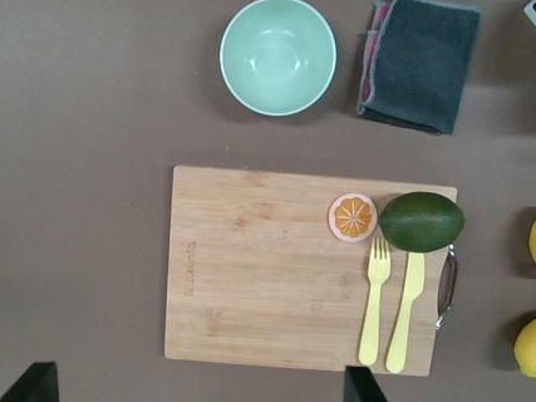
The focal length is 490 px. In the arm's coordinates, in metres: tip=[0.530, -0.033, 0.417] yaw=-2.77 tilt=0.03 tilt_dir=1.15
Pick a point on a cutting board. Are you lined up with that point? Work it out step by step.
Cutting board: pixel (260, 275)
Where the gripper would land: (232, 204)
Gap right in the image ≈ 0.032 m
Gap up in the image ≈ -0.088 m
Image right, in the arm's axes = (cos(yaw), sin(yaw)) = (cos(-2.77), sin(-2.77)) = (-0.932, -0.363)
Image up, in the arm's axes = (-sin(yaw), cos(yaw)) = (0.363, -0.932)
Move = gap right × image right + gap up × image up = 0.032 × (-0.932, -0.363) + (-0.088) × (0.363, -0.932) = (-0.062, 0.070) m
New position = tip + move = (0.530, -0.033) + (-0.062, 0.070) = (0.468, 0.037) m
Distance to move = √((-0.062)² + 0.070²) = 0.094 m
Lined up (within 0.02 m)? 0.094 ≥ 0.02, so no
